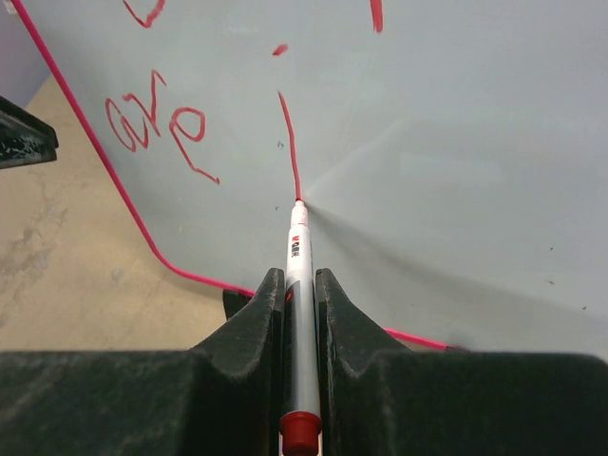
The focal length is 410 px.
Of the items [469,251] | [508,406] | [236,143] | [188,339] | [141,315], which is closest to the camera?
[508,406]

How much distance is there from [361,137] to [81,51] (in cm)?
15.5

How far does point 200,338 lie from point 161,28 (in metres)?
0.22

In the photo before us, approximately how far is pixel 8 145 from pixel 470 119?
0.22 metres

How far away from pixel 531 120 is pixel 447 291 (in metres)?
0.09

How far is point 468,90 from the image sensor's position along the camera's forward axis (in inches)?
5.42

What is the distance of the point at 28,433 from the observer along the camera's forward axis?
0.03 meters

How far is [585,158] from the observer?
0.439 feet

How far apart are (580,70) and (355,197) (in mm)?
96

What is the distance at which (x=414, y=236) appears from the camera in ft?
0.62

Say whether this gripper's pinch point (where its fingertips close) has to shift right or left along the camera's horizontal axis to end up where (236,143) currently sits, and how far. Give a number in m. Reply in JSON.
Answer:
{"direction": "left", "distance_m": 0.033}

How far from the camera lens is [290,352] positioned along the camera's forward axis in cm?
10.3

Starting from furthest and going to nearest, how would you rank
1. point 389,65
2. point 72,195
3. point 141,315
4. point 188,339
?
point 72,195, point 141,315, point 188,339, point 389,65

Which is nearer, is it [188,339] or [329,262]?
[329,262]

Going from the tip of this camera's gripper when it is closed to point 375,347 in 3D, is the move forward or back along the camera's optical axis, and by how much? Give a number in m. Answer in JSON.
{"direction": "back", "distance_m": 0.062}

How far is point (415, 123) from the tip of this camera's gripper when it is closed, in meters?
0.08

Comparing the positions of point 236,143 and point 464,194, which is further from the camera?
point 236,143

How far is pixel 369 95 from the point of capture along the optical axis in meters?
0.16

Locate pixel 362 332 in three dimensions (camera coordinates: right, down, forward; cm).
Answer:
(1.3, 2.4, 9.5)

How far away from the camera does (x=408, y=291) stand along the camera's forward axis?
0.21 m

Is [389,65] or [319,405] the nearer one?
[319,405]

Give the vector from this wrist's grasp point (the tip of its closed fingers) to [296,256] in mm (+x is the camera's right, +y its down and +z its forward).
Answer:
(-2, -18, 9)

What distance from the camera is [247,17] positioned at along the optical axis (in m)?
0.16

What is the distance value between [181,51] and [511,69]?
5.29 inches

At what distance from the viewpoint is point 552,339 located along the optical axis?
0.19m

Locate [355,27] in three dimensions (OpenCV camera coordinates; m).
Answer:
(0.018, -0.069, 0.142)

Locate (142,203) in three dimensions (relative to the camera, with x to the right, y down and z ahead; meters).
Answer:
(-0.110, -0.017, 0.283)
